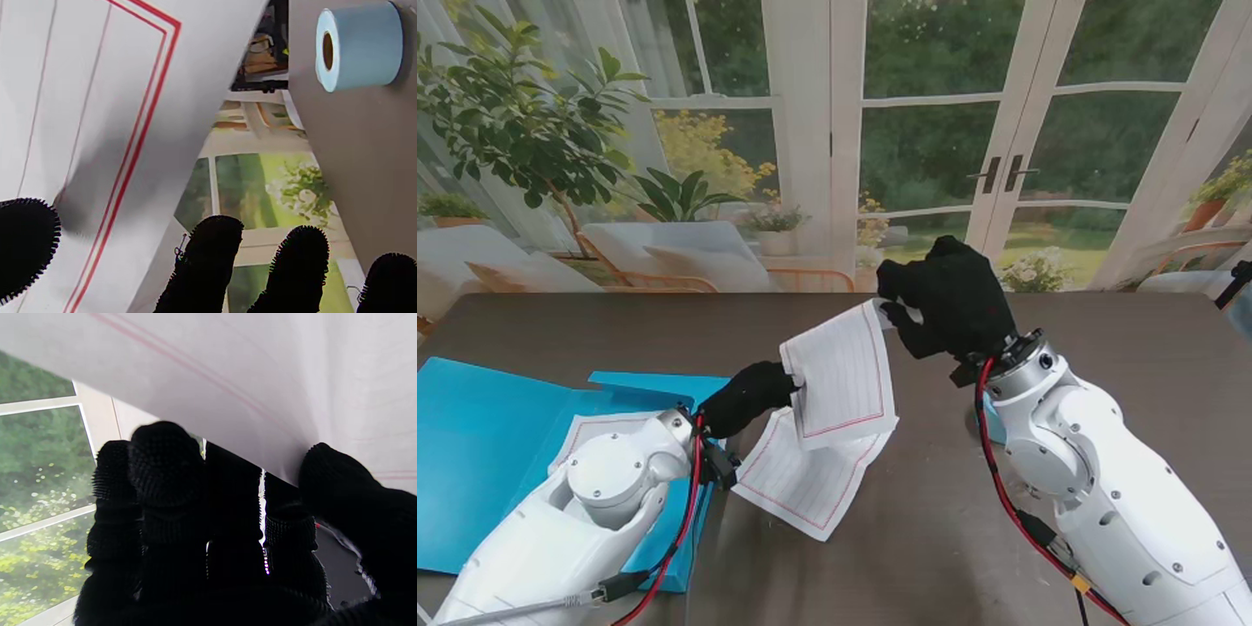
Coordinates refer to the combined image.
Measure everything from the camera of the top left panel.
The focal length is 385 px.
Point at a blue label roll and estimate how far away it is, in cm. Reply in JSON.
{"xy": [358, 47], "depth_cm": 37.0}
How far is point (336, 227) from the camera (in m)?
0.64
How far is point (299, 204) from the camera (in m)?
0.69
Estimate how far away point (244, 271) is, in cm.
56.4
